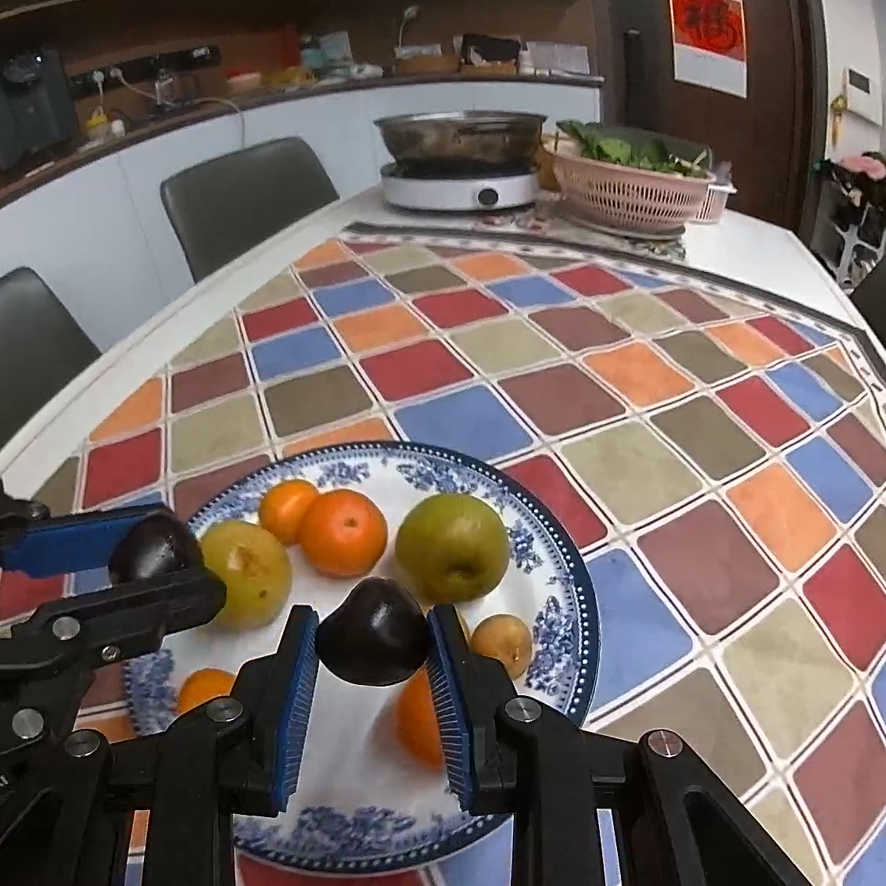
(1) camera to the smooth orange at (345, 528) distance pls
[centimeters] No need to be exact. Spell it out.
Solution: twenty-two centimetres
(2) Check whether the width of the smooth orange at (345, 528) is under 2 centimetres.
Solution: no
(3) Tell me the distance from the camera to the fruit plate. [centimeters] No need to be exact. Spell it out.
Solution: fifteen centimetres
